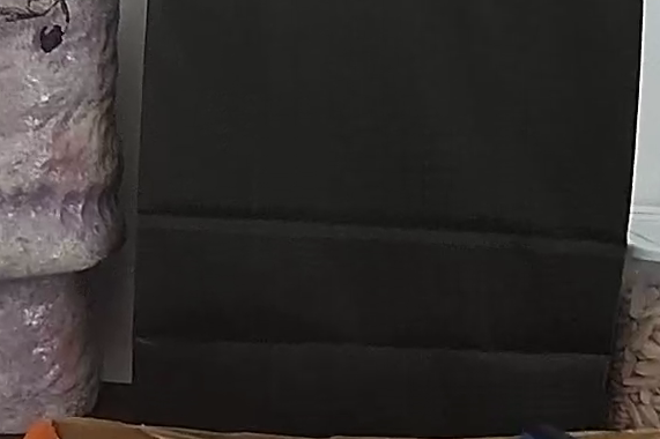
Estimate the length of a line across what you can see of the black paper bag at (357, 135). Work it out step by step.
Real size ≈ 25.0 cm
Edge pixels: (142, 123), (633, 151)
Size in pixels = √((633 - 142)² + (151 - 123)²) = 492 px
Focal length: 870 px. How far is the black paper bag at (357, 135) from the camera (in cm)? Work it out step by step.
Distance = focal length × real size / size in pixels = 870 × 25.0 / 492 = 44.2 cm
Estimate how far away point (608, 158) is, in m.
0.410
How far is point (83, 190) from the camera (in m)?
0.444
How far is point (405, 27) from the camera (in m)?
0.416
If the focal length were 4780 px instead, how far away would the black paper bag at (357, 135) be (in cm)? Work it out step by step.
Distance = focal length × real size / size in pixels = 4780 × 25.0 / 492 = 242.9 cm
